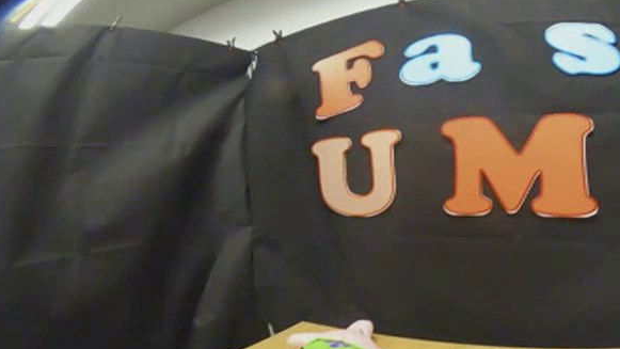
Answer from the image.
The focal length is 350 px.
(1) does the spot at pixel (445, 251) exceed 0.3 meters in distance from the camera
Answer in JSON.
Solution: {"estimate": true}
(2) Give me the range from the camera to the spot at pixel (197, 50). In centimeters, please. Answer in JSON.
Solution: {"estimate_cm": 109.5}
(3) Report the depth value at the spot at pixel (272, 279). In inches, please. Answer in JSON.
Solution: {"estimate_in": 42.0}
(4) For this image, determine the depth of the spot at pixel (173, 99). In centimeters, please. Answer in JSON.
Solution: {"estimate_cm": 103.3}
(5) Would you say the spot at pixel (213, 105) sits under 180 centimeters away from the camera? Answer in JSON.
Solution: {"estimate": true}
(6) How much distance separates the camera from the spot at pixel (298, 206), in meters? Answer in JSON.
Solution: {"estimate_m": 1.011}
